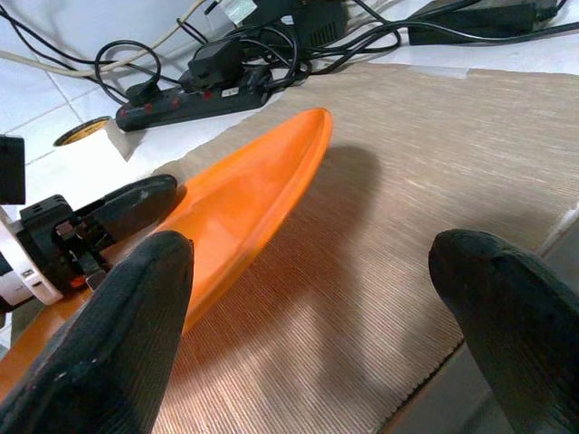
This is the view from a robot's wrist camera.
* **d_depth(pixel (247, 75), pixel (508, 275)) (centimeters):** 38.7
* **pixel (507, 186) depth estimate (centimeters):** 20.6
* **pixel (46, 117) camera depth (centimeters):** 57.1
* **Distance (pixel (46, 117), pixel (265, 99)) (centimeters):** 37.1
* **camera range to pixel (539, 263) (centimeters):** 7.1
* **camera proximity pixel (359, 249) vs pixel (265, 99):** pixel (359, 249)
